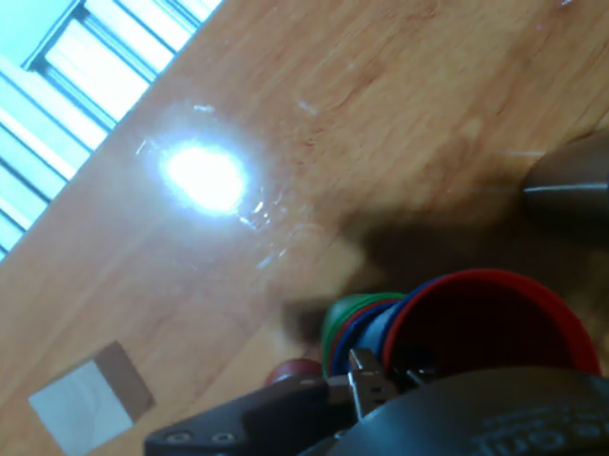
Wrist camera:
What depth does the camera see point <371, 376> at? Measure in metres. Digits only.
0.144
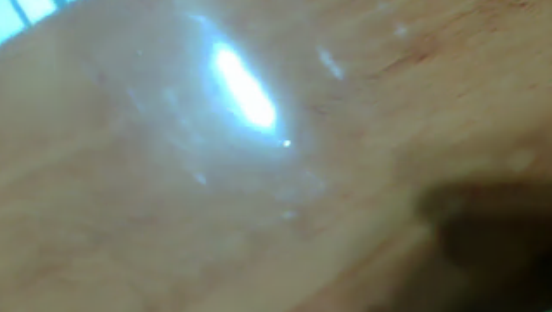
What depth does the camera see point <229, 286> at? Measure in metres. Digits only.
0.424
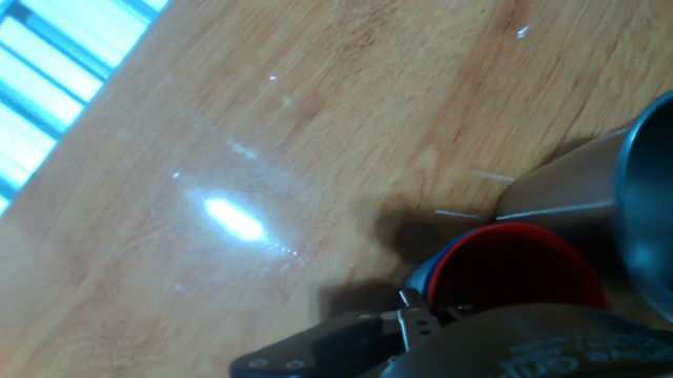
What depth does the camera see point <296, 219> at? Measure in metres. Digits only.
0.293
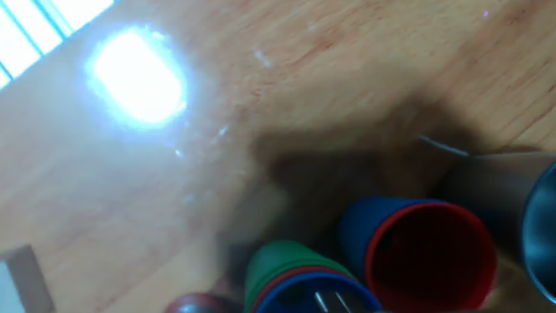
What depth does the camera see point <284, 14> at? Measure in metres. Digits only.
0.404
